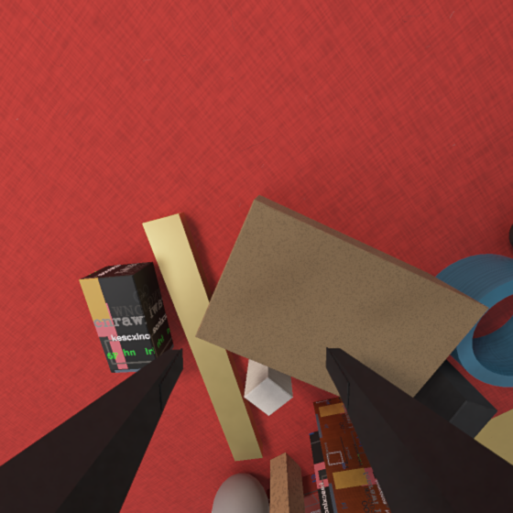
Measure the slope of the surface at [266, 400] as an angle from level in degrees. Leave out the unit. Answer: 0
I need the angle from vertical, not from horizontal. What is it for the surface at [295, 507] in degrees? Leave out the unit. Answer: 0
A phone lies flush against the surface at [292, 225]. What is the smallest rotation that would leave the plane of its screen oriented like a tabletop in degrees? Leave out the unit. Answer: 0
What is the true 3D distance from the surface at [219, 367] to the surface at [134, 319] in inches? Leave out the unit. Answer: 3.9
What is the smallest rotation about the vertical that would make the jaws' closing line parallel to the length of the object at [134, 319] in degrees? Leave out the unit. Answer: 84
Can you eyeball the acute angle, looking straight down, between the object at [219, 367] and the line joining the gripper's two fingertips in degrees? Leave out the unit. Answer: 75
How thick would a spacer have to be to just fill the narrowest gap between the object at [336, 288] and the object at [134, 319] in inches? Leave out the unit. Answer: 2.1
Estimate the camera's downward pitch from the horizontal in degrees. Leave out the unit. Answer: 73
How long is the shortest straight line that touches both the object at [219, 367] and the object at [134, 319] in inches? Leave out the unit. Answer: 0.4
